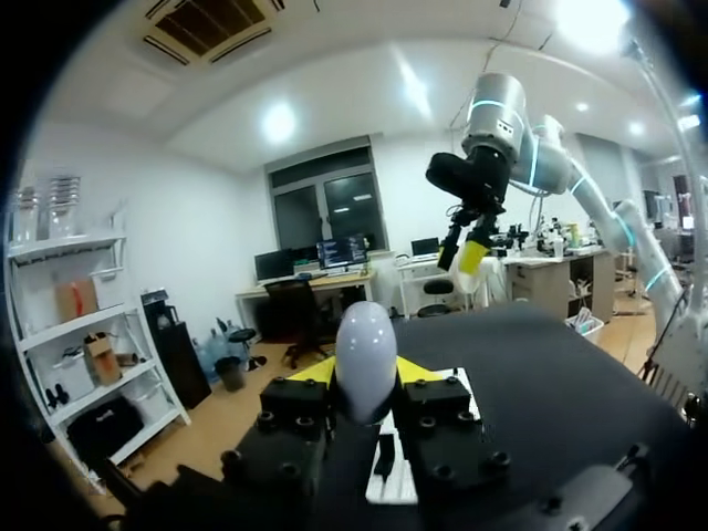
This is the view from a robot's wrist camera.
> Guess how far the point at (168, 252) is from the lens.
approximately 1.65 m
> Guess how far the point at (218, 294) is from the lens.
approximately 2.30 m
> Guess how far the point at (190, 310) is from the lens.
approximately 1.84 m
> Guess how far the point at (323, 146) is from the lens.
approximately 2.93 m
